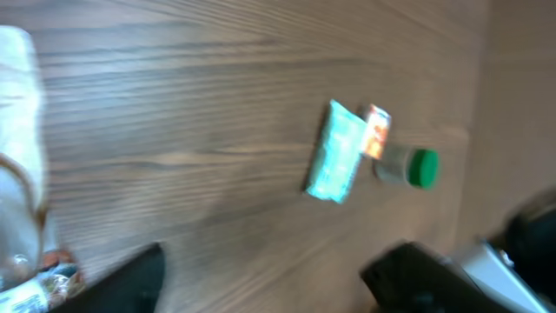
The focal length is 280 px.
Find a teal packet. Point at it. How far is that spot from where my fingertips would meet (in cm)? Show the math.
Where the fingertips would meet: at (276, 257), depth ≈ 9.5 cm
Teal packet: at (339, 152), depth ≈ 38.9 cm
Ahead = object depth - fingertip depth = 38.9 - 9.5 = 29.4 cm
Right of the fingertips ≈ 8.4 cm
Down from the fingertips ≈ -4.0 cm
Distance = √(ahead² + right² + down²) = √(29.4² + 8.4² + (-4.0)²) = 30.8 cm
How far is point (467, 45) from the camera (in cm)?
71.2
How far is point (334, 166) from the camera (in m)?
0.391
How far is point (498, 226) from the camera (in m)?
0.791
